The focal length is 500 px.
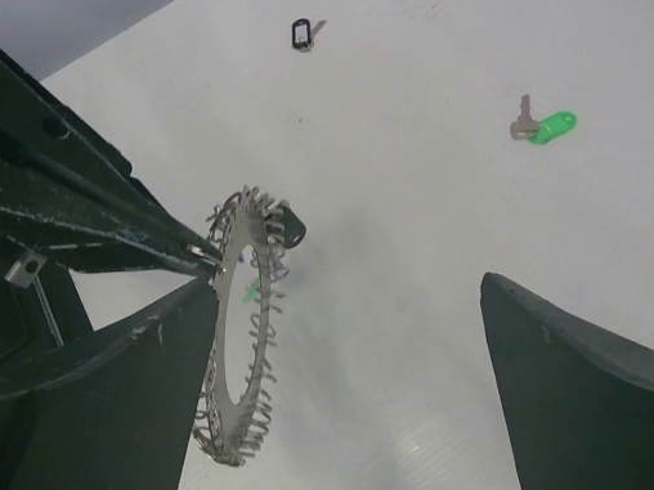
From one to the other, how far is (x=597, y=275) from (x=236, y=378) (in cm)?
29.7

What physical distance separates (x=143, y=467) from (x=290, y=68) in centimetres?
50.8

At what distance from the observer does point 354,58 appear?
536mm

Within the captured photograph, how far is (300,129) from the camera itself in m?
0.510

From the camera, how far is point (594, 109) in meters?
0.444

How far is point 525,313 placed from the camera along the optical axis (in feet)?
0.371

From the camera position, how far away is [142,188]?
0.210 metres

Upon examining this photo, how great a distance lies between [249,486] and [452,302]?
0.672ft

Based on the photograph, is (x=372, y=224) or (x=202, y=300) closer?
(x=202, y=300)

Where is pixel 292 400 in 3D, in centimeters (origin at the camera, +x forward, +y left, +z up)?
(39.2, 2.6, -12.0)

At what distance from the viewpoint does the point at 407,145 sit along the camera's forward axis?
0.472 m

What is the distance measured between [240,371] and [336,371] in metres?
0.080

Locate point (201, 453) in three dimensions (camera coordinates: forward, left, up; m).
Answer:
(0.391, 0.095, -0.159)

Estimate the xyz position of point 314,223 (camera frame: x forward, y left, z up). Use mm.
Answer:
(458, 11, 20)

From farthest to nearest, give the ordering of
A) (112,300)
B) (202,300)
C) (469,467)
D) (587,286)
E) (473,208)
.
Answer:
(112,300) > (473,208) > (587,286) > (469,467) > (202,300)

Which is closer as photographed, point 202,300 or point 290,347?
point 202,300

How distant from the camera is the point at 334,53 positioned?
0.547 metres

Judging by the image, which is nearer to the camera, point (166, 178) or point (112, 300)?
point (112, 300)

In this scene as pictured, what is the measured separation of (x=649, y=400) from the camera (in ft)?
0.216

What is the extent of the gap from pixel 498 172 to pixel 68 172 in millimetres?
351

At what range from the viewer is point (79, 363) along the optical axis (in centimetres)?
8.7

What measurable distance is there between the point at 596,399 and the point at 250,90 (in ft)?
1.717

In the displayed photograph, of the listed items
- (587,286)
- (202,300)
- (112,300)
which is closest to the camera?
(202,300)
